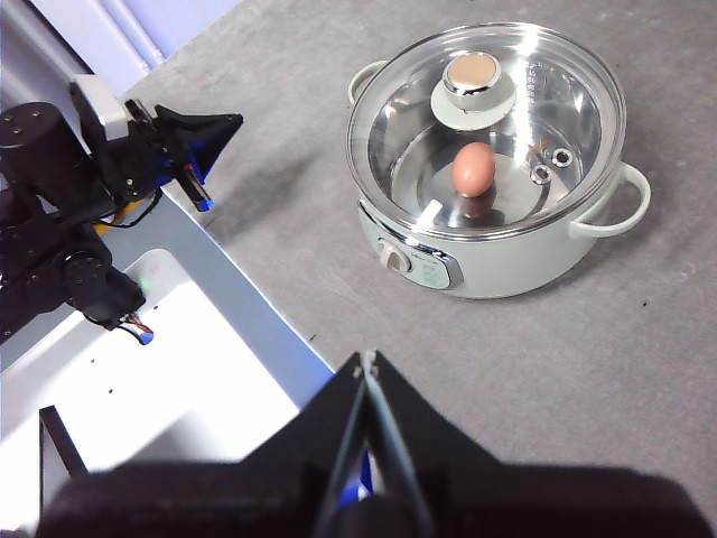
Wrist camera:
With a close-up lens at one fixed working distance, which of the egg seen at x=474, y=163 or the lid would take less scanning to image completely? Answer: the egg
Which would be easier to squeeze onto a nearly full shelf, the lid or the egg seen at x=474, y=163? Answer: the egg
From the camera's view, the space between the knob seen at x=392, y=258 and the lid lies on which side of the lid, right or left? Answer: left
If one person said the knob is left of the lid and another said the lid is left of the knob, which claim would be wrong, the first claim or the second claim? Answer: the second claim
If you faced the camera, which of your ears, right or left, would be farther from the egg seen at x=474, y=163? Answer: right
